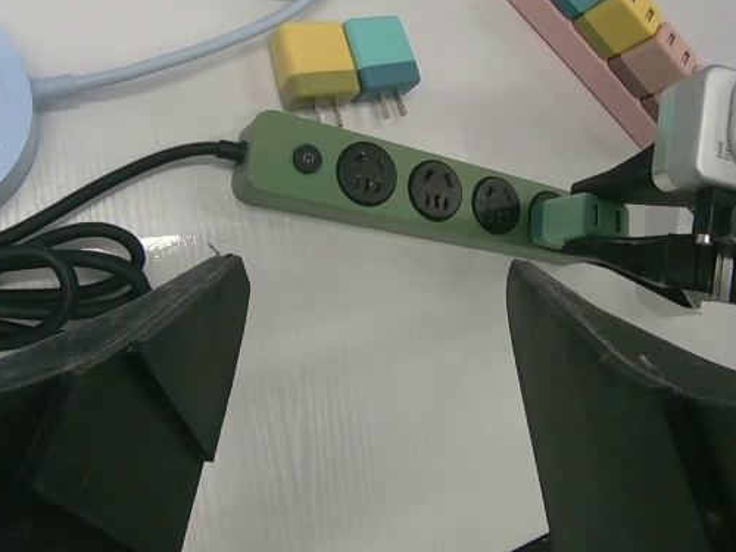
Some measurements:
Input: If the arm is centered on the plug and needs to be centered on the teal charger @ (381, 53), does it move right or left in the camera view?
1. right 2. left
Output: 2
Input: Would a person facing the camera see the yellow charger @ (312, 64) to the left of the plug?
1. yes 2. no
Output: 2
Input: In a NumPy image array indexed as img[row, col] with row 0 at the top, is the row index of the plug larger than that of the teal charger @ (381, 53)?
1. yes 2. no
Output: 1
Input: Scrolling through this picture from its upper end, which of the yellow charger @ (312, 64) or the plug do you come across first?
1. the plug 2. the yellow charger
Output: 2
